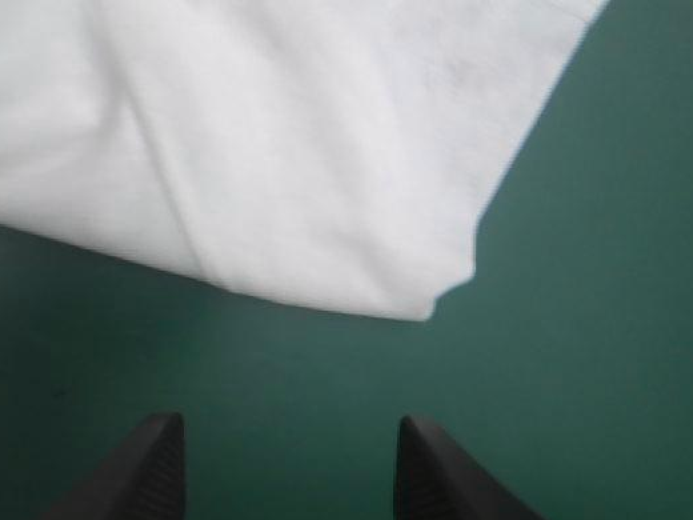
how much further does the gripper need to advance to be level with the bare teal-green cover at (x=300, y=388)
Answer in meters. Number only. 0.095
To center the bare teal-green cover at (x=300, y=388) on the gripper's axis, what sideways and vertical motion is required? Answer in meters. right 0.004 / down 0.038
